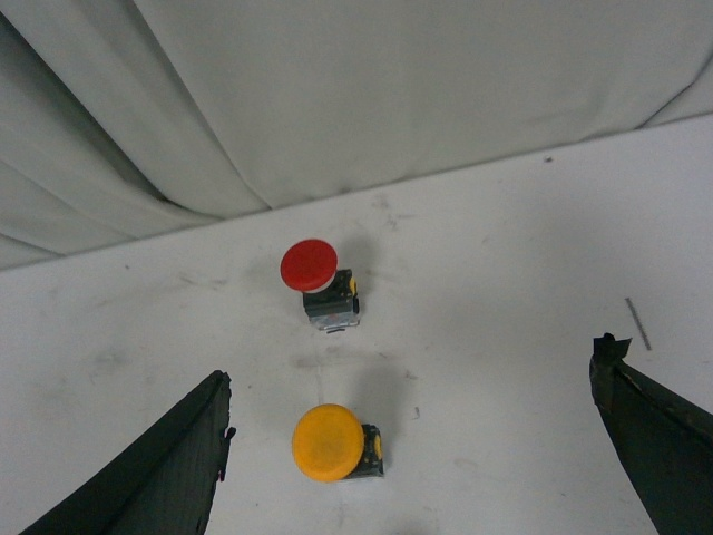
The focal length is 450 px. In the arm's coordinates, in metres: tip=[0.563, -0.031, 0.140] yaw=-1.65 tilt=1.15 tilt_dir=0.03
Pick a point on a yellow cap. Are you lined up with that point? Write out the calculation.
Yellow cap: at (328, 439)
Going straight down, the gripper lands at: (451, 505)
Gap right in the picture ≈ -0.056 m
Gap up in the picture ≈ 0.022 m
Picture right, in the arm's axes = (cos(yaw), sin(yaw)) = (cos(-1.65), sin(-1.65)) = (-0.079, -0.997)
Picture up, in the arm's axes = (-sin(yaw), cos(yaw)) = (0.997, -0.079)
Move = gap right × picture right + gap up × picture up = -0.056 × (-0.079, -0.997) + 0.022 × (0.997, -0.079) = (0.026, 0.054) m
Target = tip + move = (0.563, -0.031) + (0.026, 0.054) = (0.589, 0.023) m
Distance to move = √(0.026² + 0.054²) = 0.060 m
Lined up (within 0.02 m)? 0.060 ≥ 0.02, so no
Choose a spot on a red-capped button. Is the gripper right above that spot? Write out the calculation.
Red-capped button: at (308, 266)
Going straight down, the gripper lands at: (451, 505)
Gap right in the picture ≈ -0.071 m
Gap up in the picture ≈ 0.128 m
Picture right, in the arm's axes = (cos(yaw), sin(yaw)) = (cos(-1.65), sin(-1.65)) = (-0.079, -0.997)
Picture up, in the arm's axes = (-sin(yaw), cos(yaw)) = (0.997, -0.079)
Move = gap right × picture right + gap up × picture up = -0.071 × (-0.079, -0.997) + 0.128 × (0.997, -0.079) = (0.133, 0.061) m
Target = tip + move = (0.563, -0.031) + (0.133, 0.061) = (0.696, 0.030) m
Distance to move = √(0.133² + 0.061²) = 0.146 m
Lined up (within 0.02 m)? 0.146 ≥ 0.02, so no
